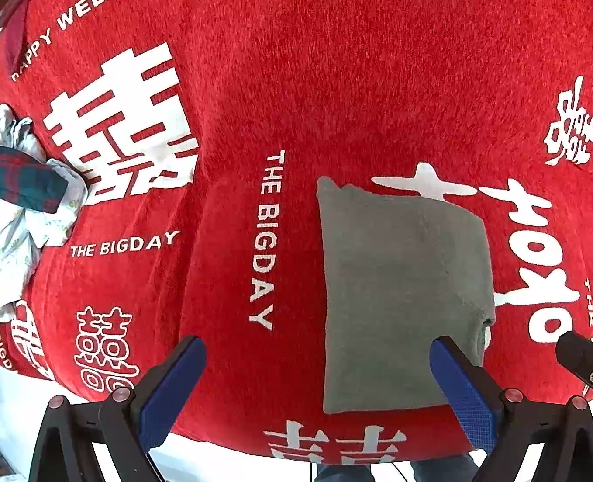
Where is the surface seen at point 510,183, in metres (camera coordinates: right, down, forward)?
(0.403, -0.119, 0.386)

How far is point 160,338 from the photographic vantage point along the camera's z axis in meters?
0.377

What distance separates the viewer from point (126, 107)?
1.240ft

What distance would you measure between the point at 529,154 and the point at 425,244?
1.073 feet

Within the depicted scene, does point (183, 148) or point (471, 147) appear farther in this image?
point (183, 148)

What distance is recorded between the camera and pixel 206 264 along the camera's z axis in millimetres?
417

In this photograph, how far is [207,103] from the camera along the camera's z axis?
15.22 inches

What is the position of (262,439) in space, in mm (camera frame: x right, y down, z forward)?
(-57, 289, 315)

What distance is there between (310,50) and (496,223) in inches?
15.35

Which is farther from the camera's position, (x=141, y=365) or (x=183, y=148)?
(x=183, y=148)

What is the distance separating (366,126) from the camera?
38.1 cm

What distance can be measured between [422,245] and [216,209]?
1.112 feet

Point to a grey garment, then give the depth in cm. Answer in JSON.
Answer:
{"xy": [401, 297], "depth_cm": 28.8}

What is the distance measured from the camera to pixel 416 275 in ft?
0.974

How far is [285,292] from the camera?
36.3 centimetres

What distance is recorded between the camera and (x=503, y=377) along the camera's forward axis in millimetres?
265

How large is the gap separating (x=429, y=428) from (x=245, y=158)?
0.539m

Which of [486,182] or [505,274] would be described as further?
[486,182]
